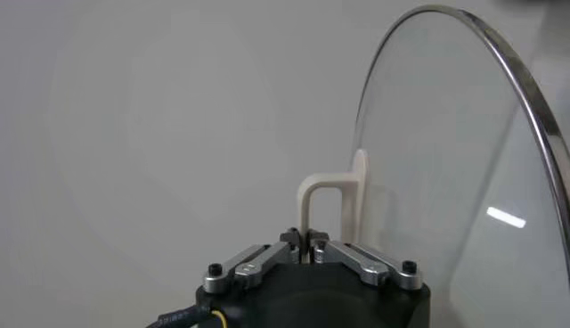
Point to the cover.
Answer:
(463,170)

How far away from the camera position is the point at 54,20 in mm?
501

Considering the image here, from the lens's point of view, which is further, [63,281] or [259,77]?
[63,281]

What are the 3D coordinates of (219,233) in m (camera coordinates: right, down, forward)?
(-0.140, 0.135, 0.599)

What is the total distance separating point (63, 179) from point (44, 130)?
0.102 m

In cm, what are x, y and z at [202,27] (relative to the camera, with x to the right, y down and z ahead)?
(-14.4, -23.6, 49.2)

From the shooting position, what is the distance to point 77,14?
49.7 cm

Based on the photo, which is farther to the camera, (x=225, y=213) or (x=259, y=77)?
(x=225, y=213)

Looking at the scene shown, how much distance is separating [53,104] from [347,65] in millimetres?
547

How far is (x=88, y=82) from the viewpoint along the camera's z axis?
20.88 inches

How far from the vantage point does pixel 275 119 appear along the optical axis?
0.528 m

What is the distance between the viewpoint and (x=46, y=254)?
2.119 feet

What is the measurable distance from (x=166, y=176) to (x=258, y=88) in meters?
0.250

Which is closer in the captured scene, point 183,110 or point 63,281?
point 183,110

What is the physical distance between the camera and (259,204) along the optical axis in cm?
57.6

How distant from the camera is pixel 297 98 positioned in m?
0.515

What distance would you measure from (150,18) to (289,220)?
440 millimetres

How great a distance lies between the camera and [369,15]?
18.48 inches
